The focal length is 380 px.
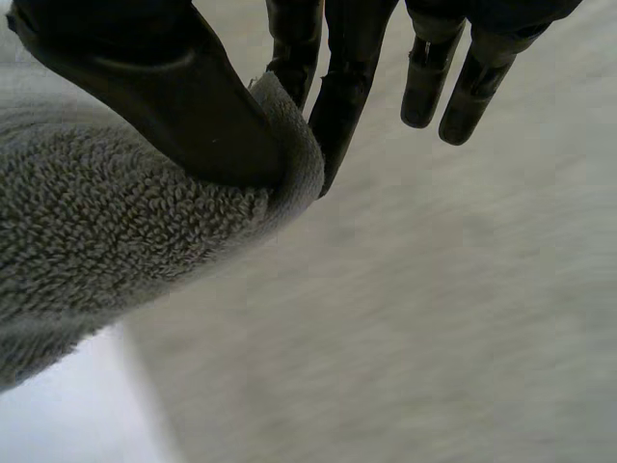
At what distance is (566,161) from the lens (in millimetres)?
567

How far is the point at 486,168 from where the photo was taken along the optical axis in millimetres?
583

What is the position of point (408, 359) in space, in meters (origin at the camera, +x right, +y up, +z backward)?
(0.146, -0.186, -0.537)

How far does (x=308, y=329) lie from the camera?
0.567m

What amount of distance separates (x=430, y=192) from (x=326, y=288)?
0.219 m

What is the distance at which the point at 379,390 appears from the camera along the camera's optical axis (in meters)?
0.533

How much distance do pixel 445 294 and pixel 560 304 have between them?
15.5 cm

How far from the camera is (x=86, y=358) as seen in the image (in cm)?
52.5

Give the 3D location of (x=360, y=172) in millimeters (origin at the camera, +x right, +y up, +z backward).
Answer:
(88, 90, -612)

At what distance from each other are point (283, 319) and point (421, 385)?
0.709ft

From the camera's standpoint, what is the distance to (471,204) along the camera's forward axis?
574mm

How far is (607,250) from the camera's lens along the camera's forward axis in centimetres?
53.2

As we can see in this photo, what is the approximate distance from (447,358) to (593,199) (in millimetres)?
316

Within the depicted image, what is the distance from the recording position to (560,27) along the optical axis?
23.98 inches

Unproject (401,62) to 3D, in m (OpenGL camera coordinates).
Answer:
(0.164, 0.283, -0.643)

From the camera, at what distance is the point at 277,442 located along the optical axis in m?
0.538

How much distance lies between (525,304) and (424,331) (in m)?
0.146

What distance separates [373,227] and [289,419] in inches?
12.09
